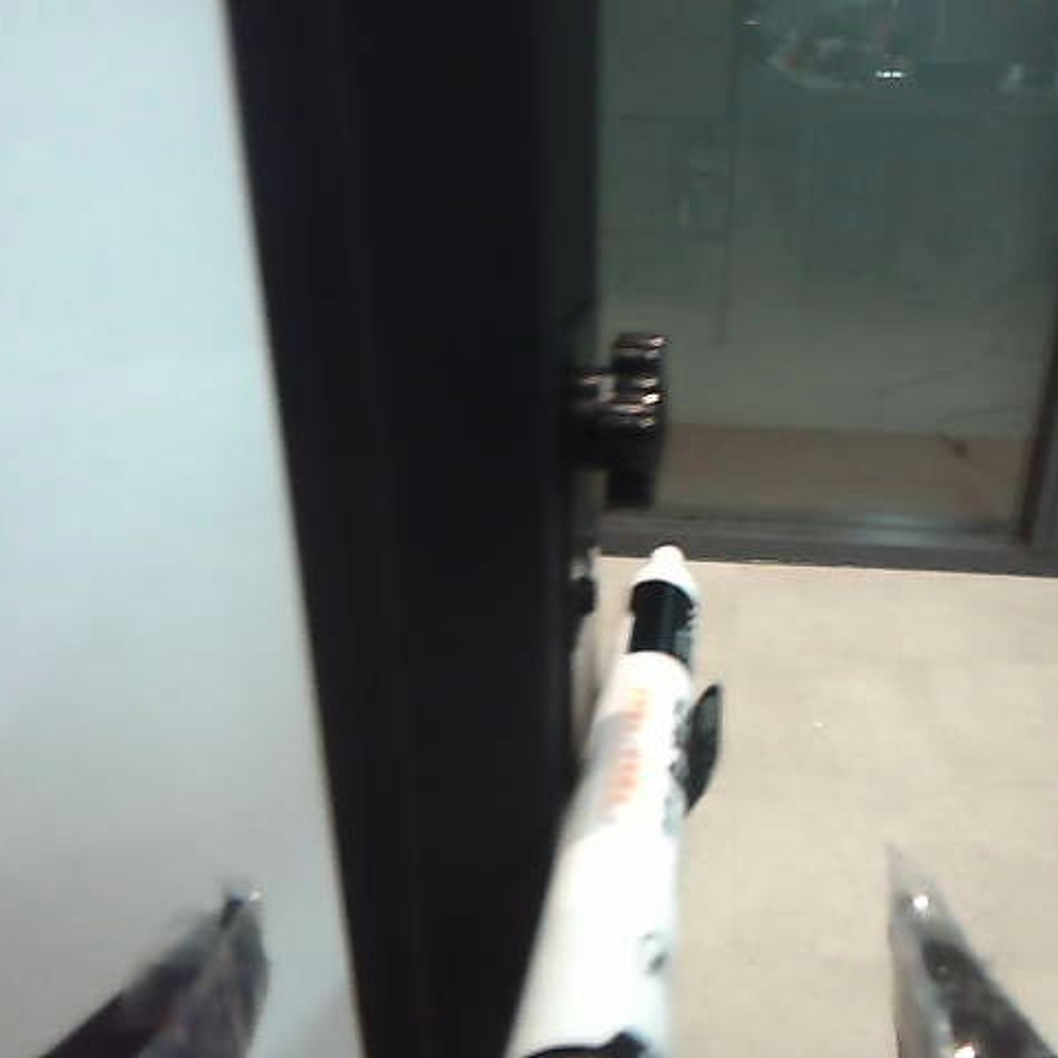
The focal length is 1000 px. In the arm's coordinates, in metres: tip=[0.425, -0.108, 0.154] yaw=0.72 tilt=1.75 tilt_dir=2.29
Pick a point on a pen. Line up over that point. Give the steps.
Pen: at (620, 847)
Where the gripper would land: (573, 975)
Offset right in the picture ≈ 0.004 m
Offset up in the picture ≈ 0.019 m
Picture right, in the arm's axes = (cos(yaw), sin(yaw)) = (cos(0.72), sin(0.72)) = (0.752, 0.659)
Picture up, in the arm's axes = (-sin(yaw), cos(yaw)) = (-0.659, 0.752)
Move = offset right × picture right + offset up × picture up = 0.004 × (0.752, 0.659) + 0.019 × (-0.659, 0.752) = (-0.010, 0.017) m
Target = tip + move = (0.425, -0.108) + (-0.010, 0.017) = (0.415, -0.091) m
Length of the move = √((-0.010)² + 0.017²) = 0.01972 m
Lined up before moving (within 0.02 m)? 0.01972 < 0.02, so yes
